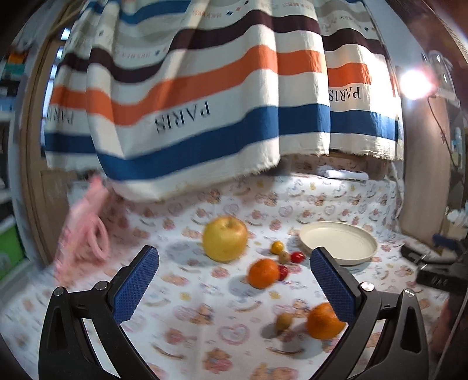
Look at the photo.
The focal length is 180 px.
Next, the distance between the yellow apple @ (225, 235) and the striped towel @ (173, 96). A rough figure will do. Answer in a sentence.
Answer:
The distance separating the yellow apple @ (225, 235) and the striped towel @ (173, 96) is roughly 30cm.
How wide is the yellow apple @ (225, 235), for grasping purposes? A rough figure will do. Answer in a sentence.
Answer:
In reality, the yellow apple @ (225, 235) is 8cm wide.
camera to the yellow apple @ (225, 235) distance pls
A rough figure will do. Answer in a sentence.
Answer:
The estimated depth of the yellow apple @ (225, 235) from the camera is 30cm.
